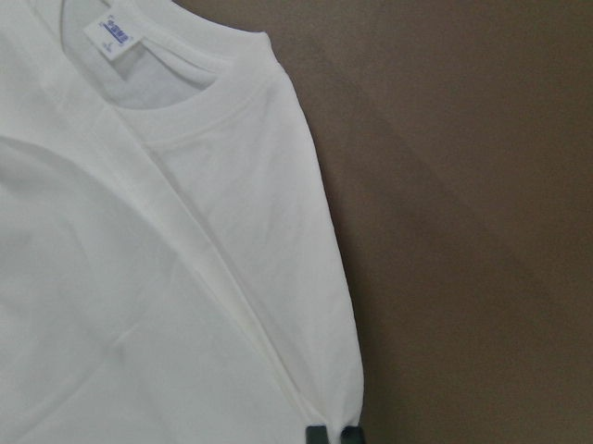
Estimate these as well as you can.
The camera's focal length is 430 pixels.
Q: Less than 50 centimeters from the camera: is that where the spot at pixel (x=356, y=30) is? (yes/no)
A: Yes.
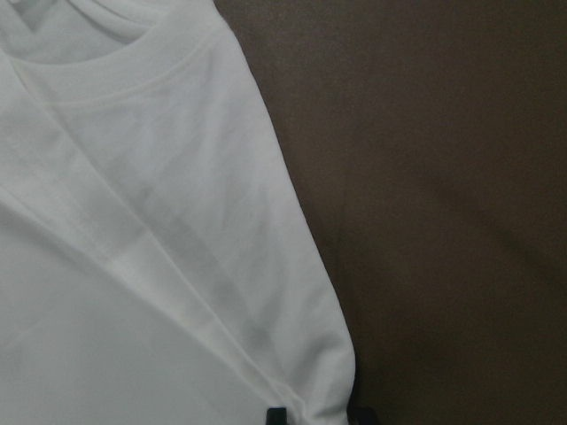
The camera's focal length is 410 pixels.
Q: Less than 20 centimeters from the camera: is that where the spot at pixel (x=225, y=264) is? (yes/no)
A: Yes.
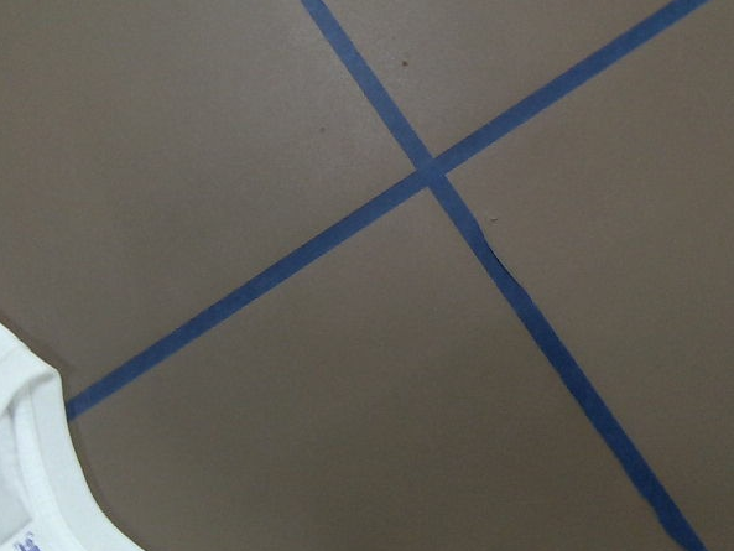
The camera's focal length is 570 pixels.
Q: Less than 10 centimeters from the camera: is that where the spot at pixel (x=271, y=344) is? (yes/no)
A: No.
